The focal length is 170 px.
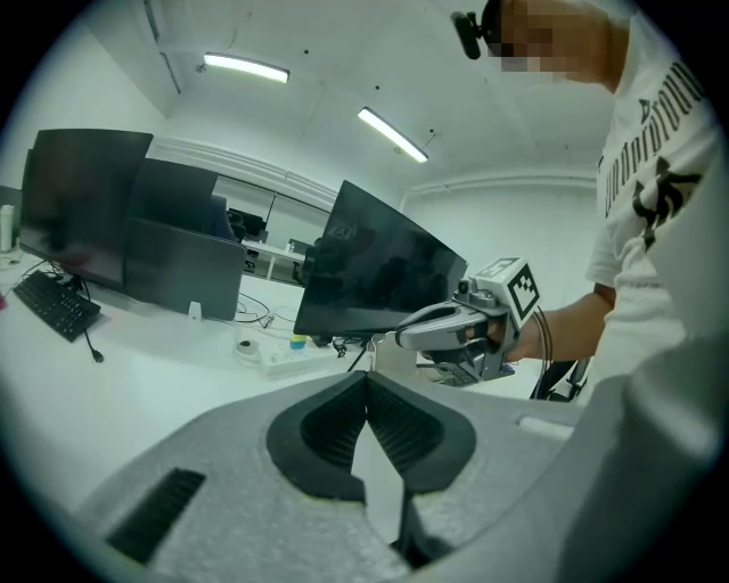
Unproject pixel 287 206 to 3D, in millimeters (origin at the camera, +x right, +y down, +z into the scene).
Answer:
(-1559, -1642, 3166)

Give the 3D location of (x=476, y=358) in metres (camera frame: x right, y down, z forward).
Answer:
(0.147, 0.093, 0.192)

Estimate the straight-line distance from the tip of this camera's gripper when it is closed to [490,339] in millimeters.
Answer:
178

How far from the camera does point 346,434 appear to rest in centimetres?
7.6

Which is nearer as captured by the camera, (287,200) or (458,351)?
(458,351)

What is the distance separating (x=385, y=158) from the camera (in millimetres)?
3072

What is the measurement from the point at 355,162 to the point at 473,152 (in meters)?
2.167

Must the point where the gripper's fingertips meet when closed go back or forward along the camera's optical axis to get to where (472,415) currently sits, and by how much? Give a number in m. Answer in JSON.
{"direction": "back", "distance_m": 0.063}

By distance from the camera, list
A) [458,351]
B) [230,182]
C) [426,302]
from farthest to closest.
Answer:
[230,182] > [426,302] > [458,351]

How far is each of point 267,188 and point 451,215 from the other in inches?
138.99

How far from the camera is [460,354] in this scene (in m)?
0.213

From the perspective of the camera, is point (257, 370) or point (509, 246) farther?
point (509, 246)

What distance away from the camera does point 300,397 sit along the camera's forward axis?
0.066 meters

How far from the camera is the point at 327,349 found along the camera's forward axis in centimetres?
50.4

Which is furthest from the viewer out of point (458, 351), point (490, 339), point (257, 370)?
point (257, 370)

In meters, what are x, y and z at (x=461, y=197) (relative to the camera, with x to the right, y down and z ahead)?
(1.732, -1.582, 2.604)

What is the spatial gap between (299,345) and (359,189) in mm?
423

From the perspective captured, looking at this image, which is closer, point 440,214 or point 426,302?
point 426,302

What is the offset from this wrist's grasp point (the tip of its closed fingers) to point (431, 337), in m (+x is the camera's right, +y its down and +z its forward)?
(0.067, 0.003, 0.070)

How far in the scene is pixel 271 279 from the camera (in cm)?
325.0

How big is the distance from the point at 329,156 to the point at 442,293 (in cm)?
343.8

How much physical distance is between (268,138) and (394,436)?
3.851 meters

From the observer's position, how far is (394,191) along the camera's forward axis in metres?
3.533

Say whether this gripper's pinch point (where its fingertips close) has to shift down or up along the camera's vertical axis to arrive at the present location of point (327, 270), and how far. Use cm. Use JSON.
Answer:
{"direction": "up", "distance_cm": 8.9}

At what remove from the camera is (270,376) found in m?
0.350

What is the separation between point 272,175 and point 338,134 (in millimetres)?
1457

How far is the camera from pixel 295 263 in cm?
324.2
